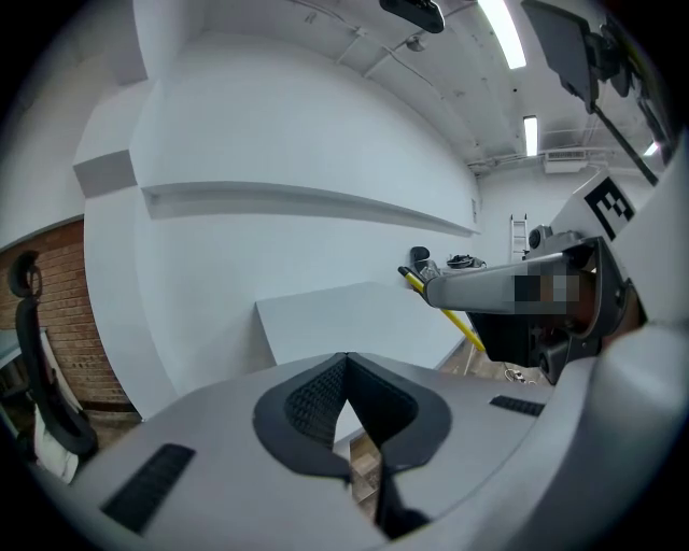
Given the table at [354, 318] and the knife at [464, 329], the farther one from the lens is the table.
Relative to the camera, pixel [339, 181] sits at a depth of 1077 millimeters.
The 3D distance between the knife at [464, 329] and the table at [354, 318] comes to 605 millimeters.
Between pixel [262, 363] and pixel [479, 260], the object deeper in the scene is pixel [479, 260].
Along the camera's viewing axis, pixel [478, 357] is 1196 millimeters out.
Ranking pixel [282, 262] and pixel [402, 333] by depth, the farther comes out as pixel [282, 262].
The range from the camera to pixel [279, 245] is 1032 millimeters.
